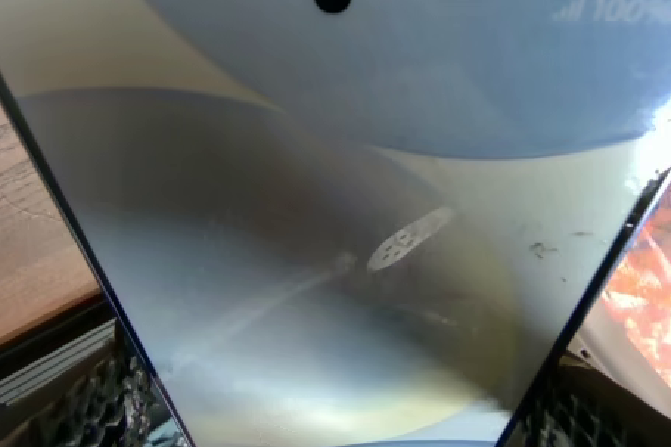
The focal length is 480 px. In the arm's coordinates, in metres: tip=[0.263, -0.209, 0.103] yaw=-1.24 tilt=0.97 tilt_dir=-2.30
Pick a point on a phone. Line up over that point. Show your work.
Phone: at (360, 126)
Going straight down, the gripper lands at: (341, 362)
Offset right in the image ≈ 0.019 m
Offset up in the image ≈ 0.049 m
Image right, in the arm's axes = (cos(yaw), sin(yaw)) = (cos(-1.24), sin(-1.24)) = (0.325, -0.946)
Image up, in the arm's axes = (-sin(yaw), cos(yaw)) = (0.946, 0.325)
Move = offset right * image right + offset up * image up = 0.019 * (0.325, -0.946) + 0.049 * (0.946, 0.325) = (0.053, -0.002) m
Target = tip + move = (0.263, -0.209) + (0.053, -0.002) = (0.316, -0.211) m
Length of the move = sqrt(0.053^2 + (-0.002)^2) = 0.053 m
Lined up before moving (within 0.02 m)? 0.053 >= 0.02, so no
